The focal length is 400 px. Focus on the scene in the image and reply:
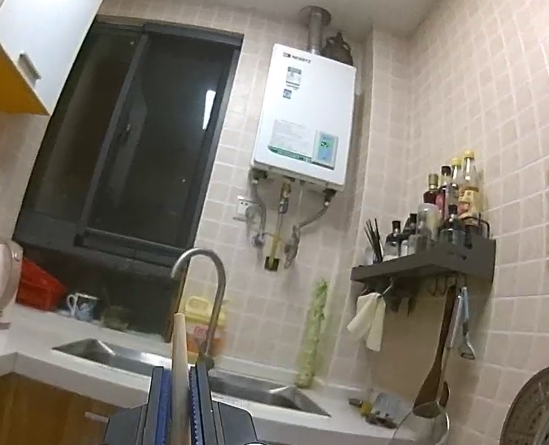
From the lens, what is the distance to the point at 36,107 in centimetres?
108.2

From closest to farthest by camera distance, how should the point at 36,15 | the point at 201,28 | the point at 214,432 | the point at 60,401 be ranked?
the point at 214,432 → the point at 60,401 → the point at 36,15 → the point at 201,28

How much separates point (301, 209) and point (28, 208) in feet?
3.510

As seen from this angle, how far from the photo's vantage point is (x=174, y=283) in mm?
1407

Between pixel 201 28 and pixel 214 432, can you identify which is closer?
pixel 214 432

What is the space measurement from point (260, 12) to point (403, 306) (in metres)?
1.403

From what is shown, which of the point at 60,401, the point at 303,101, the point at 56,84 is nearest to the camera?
the point at 60,401

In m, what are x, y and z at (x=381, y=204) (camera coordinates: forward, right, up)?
(1.411, 0.389, 0.071)

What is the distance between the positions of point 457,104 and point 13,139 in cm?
150.2

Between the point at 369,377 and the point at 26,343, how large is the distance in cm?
106.9

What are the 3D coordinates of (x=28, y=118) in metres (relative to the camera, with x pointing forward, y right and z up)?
(1.229, -0.864, 0.416)

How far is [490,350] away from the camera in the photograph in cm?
78.8

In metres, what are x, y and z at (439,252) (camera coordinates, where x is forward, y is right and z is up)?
(0.852, 0.377, -0.056)

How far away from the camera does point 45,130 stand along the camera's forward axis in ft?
4.771

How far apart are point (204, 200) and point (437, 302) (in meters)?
0.881

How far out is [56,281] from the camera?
128.0cm

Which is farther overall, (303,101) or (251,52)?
(251,52)

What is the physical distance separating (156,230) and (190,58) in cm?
78.9

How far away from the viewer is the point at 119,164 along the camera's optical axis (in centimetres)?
148.9

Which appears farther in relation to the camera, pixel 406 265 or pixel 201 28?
pixel 201 28

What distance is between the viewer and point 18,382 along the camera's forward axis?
684mm

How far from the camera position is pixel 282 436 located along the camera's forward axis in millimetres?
773

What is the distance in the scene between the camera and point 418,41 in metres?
1.535
